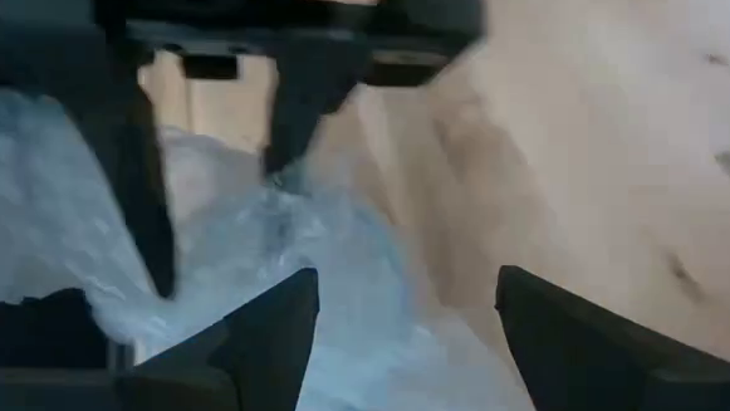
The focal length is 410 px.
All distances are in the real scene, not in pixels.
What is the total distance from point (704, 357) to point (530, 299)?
0.101ft

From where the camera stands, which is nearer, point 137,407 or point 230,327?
point 137,407

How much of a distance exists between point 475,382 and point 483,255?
0.228 feet

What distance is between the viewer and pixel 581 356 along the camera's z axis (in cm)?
7.0

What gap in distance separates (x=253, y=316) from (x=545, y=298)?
0.190 ft

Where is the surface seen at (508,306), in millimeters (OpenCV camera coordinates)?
(35, 24, 98)

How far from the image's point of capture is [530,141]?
0.261 meters

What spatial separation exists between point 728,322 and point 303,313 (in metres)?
0.216

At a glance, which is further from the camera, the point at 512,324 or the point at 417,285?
the point at 417,285

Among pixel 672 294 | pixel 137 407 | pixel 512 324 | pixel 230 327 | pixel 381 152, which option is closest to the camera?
pixel 137 407

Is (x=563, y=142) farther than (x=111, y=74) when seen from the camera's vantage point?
Yes

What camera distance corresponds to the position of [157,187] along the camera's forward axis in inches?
5.06

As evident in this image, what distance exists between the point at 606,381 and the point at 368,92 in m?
0.281

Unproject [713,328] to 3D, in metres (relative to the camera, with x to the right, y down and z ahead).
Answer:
(0.167, 0.059, 0.191)

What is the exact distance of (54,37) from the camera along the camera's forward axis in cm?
10.3

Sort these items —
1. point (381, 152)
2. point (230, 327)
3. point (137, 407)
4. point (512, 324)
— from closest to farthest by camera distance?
1. point (137, 407)
2. point (230, 327)
3. point (512, 324)
4. point (381, 152)

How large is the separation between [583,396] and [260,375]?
0.183ft

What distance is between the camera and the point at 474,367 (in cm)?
21.3

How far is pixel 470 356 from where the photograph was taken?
0.215m

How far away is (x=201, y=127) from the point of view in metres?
0.352

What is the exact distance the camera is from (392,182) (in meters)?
0.275

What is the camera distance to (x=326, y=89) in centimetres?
13.2

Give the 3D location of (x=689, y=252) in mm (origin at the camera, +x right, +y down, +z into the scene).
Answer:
(169, 24, 208)
